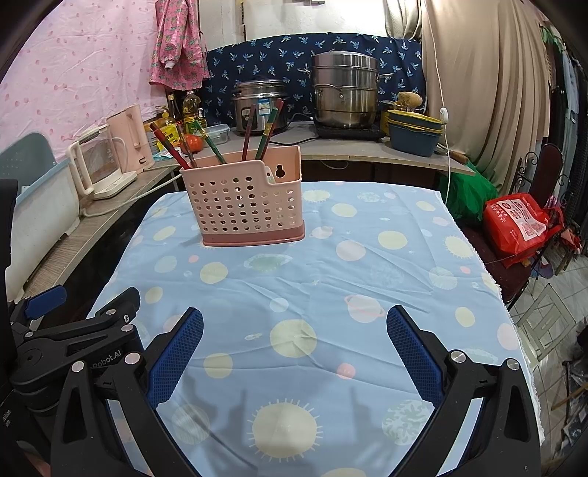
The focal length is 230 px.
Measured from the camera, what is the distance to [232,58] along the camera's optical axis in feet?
2.89

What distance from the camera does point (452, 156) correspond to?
0.71m

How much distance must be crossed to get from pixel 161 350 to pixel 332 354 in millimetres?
201

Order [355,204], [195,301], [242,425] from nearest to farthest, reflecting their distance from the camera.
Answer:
[242,425] → [195,301] → [355,204]

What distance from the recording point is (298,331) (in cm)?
25.4

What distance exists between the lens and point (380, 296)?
28.2 cm

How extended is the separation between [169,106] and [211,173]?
3.210 feet

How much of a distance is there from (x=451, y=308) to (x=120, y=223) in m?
0.87

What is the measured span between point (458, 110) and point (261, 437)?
136.1cm

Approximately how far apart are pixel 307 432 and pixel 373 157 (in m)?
0.72

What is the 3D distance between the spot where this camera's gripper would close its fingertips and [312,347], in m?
0.13

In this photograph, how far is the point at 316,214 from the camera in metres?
0.44

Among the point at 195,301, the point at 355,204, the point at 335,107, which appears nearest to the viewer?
the point at 195,301

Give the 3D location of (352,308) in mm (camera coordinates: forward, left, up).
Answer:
(273, -71, -77)

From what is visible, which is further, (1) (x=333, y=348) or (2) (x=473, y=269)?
(2) (x=473, y=269)

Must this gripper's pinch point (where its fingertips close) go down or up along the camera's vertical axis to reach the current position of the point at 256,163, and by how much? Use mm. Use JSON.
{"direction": "up", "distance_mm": 152}

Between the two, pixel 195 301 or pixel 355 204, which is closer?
pixel 195 301

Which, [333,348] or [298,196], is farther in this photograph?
[298,196]

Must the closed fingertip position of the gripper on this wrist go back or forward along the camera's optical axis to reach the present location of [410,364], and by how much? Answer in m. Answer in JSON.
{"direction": "back", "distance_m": 0.053}

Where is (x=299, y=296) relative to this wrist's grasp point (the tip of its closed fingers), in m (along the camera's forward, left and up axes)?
(0.164, -0.004, -0.029)

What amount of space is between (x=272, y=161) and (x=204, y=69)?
3.495ft

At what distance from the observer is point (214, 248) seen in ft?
1.26

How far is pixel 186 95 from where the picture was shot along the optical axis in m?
0.84

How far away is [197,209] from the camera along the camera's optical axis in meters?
0.35

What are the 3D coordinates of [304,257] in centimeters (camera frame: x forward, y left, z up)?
(35.1, -1.4, -1.6)

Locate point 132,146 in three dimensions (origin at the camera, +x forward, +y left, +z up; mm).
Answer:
(560, 545, 335)

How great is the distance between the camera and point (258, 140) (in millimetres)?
844
